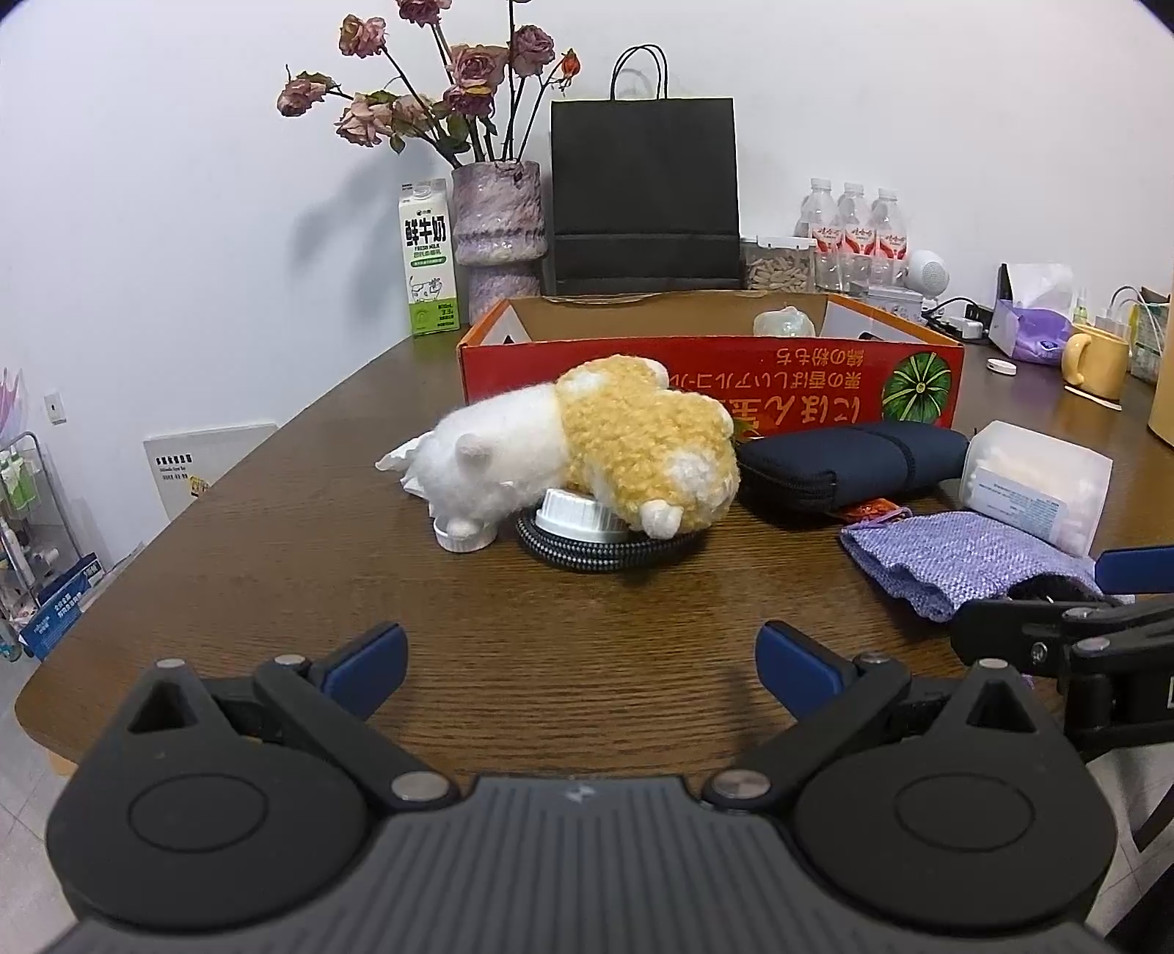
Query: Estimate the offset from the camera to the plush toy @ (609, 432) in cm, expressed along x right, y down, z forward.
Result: 1.0, -2.2, 20.7
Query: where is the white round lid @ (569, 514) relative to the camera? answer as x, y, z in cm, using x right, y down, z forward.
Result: -0.6, 1.0, 22.6
